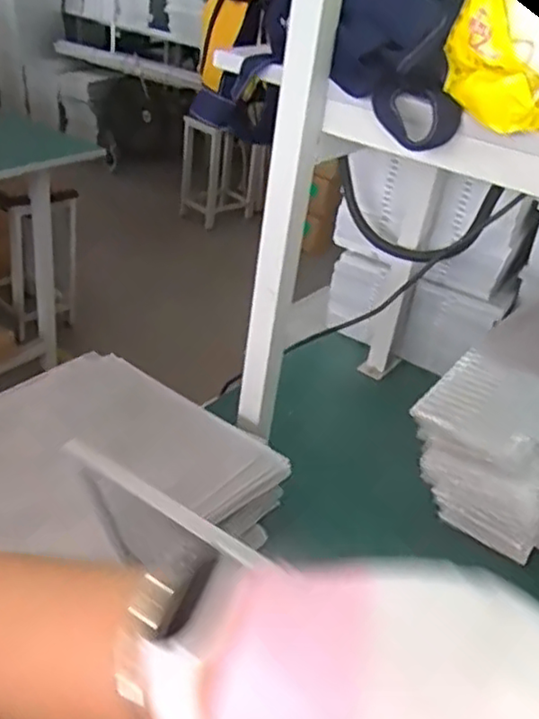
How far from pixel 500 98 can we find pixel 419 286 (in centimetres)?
49.4

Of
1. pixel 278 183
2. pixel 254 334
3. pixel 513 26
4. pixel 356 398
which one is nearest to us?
pixel 513 26

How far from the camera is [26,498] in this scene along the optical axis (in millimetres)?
672

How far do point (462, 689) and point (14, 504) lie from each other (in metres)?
0.558

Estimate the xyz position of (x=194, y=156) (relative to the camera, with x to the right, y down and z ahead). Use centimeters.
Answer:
(-30.5, -82.2, 274.5)

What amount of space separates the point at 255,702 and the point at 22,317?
208.8 centimetres

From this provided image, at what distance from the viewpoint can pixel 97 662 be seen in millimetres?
265

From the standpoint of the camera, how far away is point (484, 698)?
21.0 cm

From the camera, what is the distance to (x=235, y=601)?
0.799 ft

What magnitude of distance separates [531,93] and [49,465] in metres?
0.519

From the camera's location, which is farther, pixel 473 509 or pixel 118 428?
pixel 473 509

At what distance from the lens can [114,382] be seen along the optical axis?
0.750m

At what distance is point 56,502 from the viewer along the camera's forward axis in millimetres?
686

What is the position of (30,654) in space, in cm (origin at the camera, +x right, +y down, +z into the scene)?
(-9.5, 11.7, 26.9)

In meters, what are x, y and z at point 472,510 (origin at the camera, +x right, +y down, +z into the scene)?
(0.229, 0.171, 0.786)

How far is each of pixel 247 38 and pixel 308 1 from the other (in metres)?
0.171

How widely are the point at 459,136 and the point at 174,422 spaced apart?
37.9 cm

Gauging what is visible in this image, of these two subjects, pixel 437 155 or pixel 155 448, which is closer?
pixel 437 155

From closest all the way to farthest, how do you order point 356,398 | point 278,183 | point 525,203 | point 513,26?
point 513,26, point 278,183, point 525,203, point 356,398

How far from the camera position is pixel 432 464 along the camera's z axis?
0.670 metres

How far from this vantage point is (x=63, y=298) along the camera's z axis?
6.934ft

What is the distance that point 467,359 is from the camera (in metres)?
0.706
